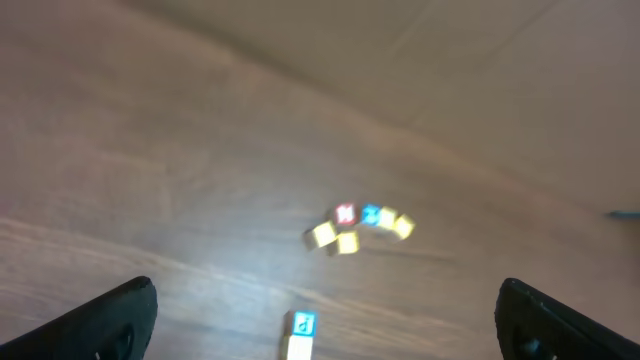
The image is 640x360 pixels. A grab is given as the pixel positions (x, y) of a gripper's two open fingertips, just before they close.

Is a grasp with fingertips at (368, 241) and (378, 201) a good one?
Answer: Yes

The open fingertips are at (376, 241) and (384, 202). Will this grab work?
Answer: Yes

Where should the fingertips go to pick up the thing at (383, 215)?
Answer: [[378, 240], [386, 205]]

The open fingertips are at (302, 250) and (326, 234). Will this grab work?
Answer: No

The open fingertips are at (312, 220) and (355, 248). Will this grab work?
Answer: Yes

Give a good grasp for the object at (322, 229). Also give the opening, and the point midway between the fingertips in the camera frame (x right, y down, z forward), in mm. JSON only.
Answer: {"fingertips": [[319, 214], [338, 266]], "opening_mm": 86, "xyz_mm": [11, 92, 506]}

